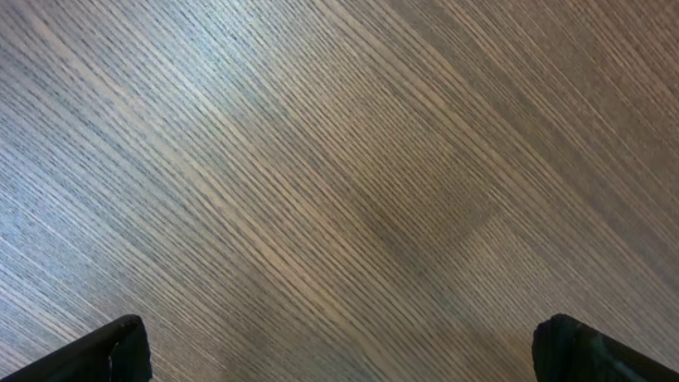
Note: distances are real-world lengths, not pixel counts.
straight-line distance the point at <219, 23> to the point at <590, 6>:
17.2 cm
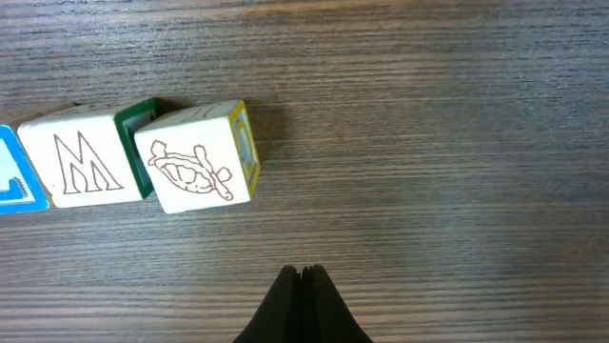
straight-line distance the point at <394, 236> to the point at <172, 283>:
11.3 cm
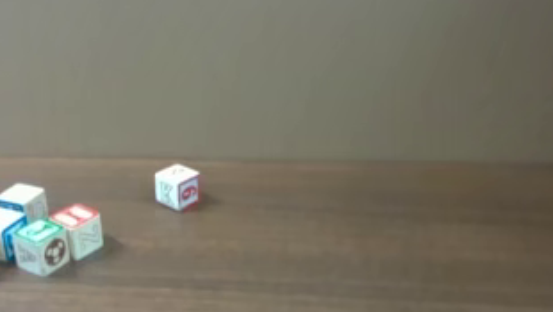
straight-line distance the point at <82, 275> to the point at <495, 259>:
32.3 cm
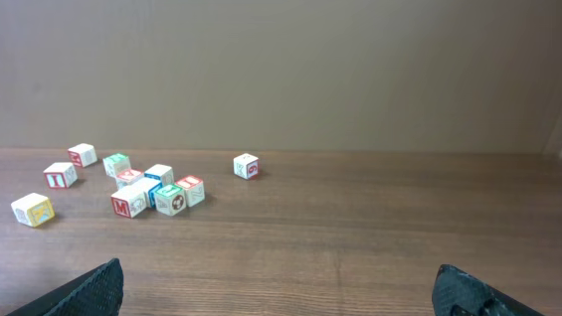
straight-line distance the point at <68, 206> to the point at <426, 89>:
61.7 cm
